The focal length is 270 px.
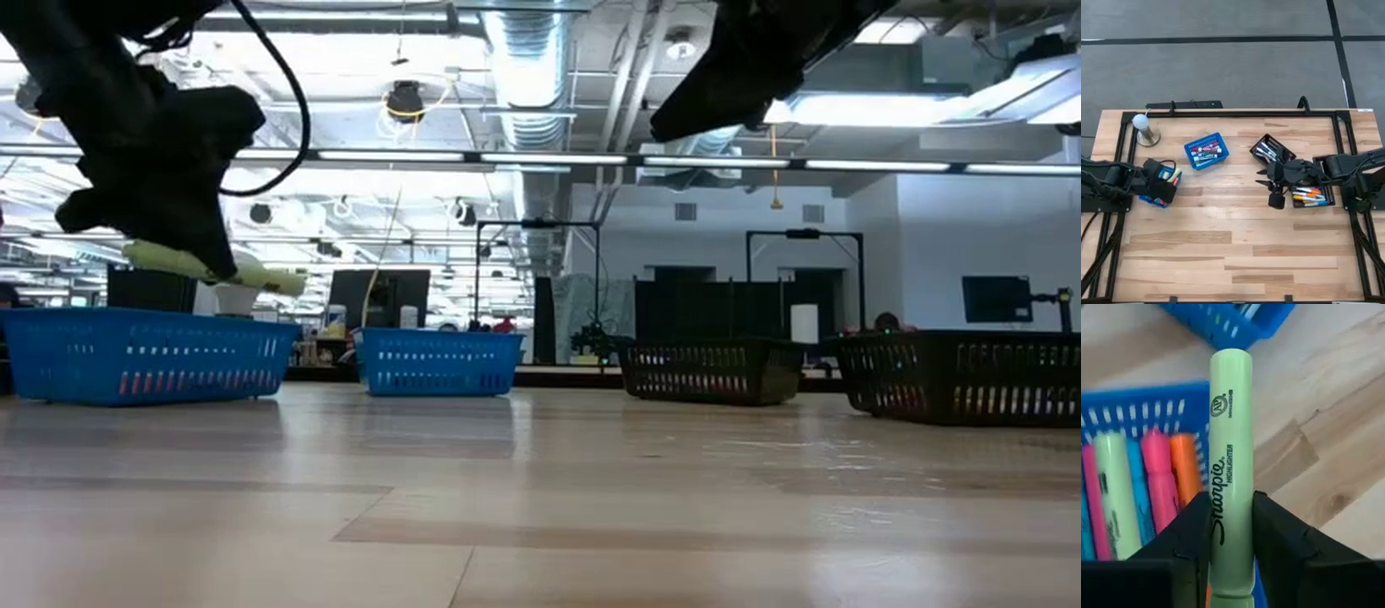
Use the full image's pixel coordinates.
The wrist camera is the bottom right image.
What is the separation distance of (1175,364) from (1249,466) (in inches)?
5.34

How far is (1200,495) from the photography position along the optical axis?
101 millimetres

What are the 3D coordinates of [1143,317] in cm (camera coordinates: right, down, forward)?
(-6.9, -10.7, 20.5)

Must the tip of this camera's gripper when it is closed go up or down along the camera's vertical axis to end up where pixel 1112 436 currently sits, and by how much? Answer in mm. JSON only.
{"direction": "up", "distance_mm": 31}

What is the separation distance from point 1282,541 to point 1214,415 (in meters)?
0.06

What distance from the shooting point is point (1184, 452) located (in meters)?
0.17

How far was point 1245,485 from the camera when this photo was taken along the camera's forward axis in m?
0.10

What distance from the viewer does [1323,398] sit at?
0.803 ft

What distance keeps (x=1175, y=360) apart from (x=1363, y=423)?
0.17 m

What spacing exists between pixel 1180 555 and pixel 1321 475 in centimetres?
18.8

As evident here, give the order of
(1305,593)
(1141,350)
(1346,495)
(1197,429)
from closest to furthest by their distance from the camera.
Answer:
(1305,593)
(1197,429)
(1141,350)
(1346,495)

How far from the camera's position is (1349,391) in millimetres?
256

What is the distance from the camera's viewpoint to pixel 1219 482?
99 millimetres

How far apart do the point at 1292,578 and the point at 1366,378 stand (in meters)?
0.25

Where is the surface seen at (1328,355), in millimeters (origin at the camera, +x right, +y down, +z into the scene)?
(85, -91, 256)

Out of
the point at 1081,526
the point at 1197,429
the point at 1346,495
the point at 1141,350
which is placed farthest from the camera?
the point at 1346,495

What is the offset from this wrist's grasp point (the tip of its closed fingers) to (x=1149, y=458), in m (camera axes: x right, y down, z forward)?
(-0.049, -0.019, 0.048)

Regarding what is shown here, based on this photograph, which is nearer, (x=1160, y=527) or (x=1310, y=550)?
(x=1310, y=550)

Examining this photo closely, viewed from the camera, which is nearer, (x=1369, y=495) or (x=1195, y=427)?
(x=1195, y=427)

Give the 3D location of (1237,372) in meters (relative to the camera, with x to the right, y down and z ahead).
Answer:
(0.002, -0.033, 0.110)

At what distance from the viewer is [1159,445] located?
0.16m

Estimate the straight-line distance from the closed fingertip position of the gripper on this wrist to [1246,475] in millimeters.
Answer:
16

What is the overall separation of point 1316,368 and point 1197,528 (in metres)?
0.22

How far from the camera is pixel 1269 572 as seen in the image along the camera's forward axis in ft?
0.26

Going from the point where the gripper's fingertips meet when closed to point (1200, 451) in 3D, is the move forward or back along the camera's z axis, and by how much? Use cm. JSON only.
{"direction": "forward", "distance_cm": 6.6}

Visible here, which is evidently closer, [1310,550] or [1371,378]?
[1310,550]

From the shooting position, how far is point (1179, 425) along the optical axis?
0.17 metres
